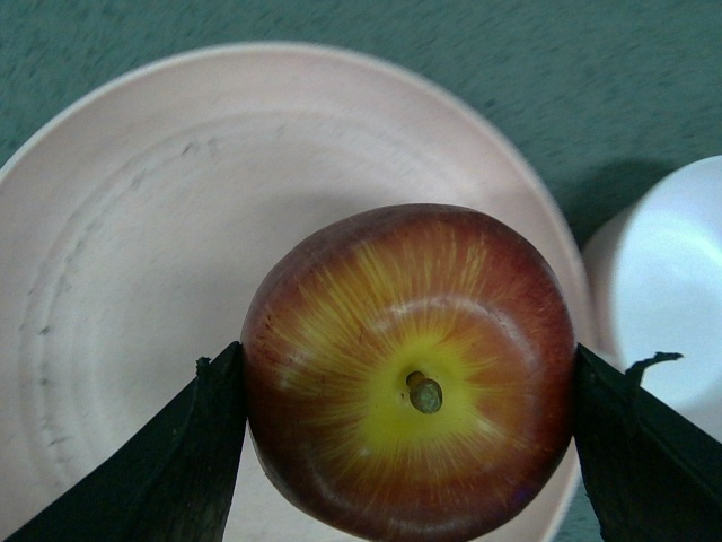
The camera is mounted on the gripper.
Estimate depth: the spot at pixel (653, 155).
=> I'd say 219mm.
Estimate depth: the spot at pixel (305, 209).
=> I'd say 183mm.
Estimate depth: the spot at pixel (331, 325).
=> I'd say 84mm.
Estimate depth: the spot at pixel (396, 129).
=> I'd say 179mm.
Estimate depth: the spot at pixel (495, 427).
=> I'd say 85mm.
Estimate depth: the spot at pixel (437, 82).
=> I'd say 206mm.
